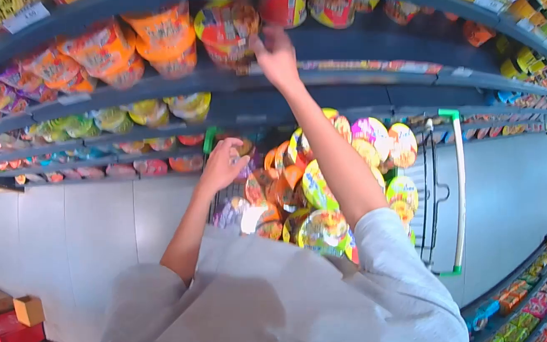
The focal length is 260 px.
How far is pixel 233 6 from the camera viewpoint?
0.465 m

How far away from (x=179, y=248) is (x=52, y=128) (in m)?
0.653

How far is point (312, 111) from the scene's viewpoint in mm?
394

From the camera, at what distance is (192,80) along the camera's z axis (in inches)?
26.89

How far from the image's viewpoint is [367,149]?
72.1cm

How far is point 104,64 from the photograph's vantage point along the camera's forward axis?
387 mm

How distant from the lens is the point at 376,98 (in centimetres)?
91.0

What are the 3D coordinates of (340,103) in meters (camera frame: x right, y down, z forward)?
(0.250, -0.241, 0.893)

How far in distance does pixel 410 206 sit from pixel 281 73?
60.5cm

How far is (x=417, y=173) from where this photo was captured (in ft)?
2.481

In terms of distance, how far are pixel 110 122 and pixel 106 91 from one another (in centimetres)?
21.2

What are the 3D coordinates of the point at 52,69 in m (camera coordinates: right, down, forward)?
(-0.455, -0.211, 0.353)

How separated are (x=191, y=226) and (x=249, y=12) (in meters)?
0.450

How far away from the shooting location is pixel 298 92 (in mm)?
400

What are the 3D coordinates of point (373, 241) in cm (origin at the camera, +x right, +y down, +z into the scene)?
(13.8, 9.5, 32.0)

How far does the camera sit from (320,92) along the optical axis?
33.71 inches

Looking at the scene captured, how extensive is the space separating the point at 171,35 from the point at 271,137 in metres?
0.670
